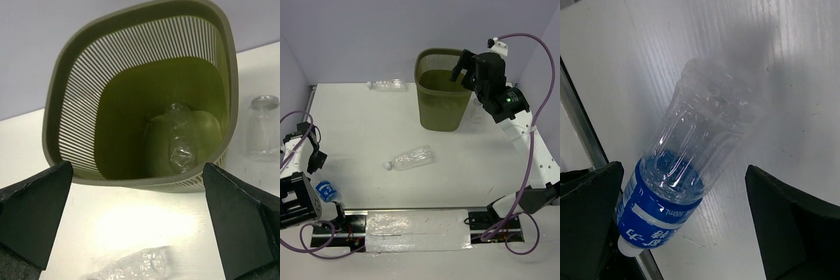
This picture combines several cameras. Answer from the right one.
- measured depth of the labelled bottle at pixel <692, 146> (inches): 8
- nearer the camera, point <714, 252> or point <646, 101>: point <646, 101>
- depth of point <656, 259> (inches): 12
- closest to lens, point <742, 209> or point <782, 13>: point <782, 13>
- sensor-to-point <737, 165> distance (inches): 8
